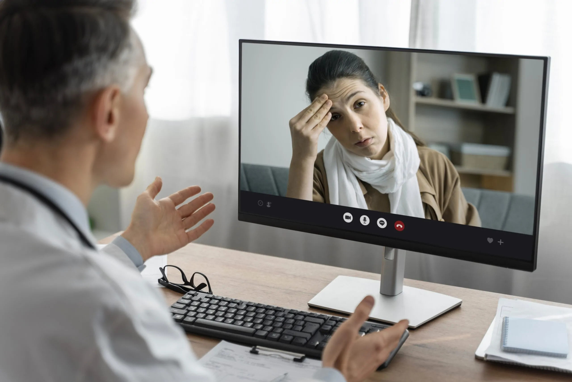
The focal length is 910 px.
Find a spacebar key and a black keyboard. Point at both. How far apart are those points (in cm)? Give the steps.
Spacebar key: pixel (223, 327), depth ≈ 164.6 cm
Black keyboard: pixel (263, 325), depth ≈ 164.7 cm
Gap in the image plane ≈ 7.1 cm
Depth gap = 164.7 - 164.6 = 0.1 cm
Straight-line distance = √(gap in the image plane² + depth gap²) = √(7.1² + 0.1²) = 7.1 cm
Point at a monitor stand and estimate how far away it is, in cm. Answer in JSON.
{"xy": [385, 295], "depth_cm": 183.6}
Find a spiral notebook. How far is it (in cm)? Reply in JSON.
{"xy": [534, 337], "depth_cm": 161.2}
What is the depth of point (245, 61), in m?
1.853
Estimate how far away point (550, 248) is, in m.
2.415
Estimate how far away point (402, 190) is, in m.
1.705
